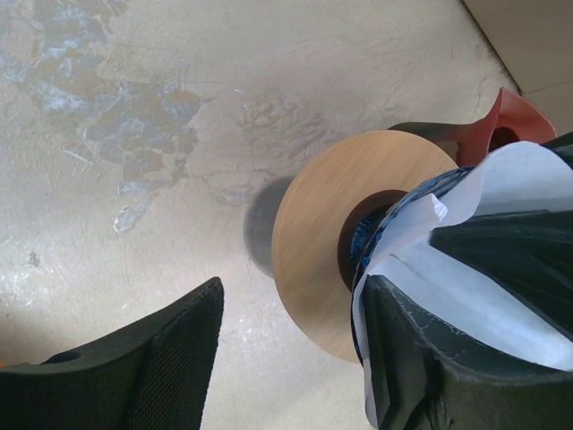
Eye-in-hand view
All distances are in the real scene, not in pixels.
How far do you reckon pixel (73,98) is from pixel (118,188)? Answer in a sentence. In the real scene, pixel (73,98) and pixel (118,188) are separated by 66 millimeters, point to point.
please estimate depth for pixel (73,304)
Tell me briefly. Pixel (73,304) lies at roughly 277 millimeters from the camera.
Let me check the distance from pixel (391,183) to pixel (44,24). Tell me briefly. Going straight from pixel (391,183) to pixel (44,24) covers 248 millimeters.
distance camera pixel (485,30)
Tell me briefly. The distance between the lens and pixel (485,30) is 370 millimeters.
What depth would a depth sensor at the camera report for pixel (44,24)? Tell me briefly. The distance between the lens and pixel (44,24) is 265 millimeters.
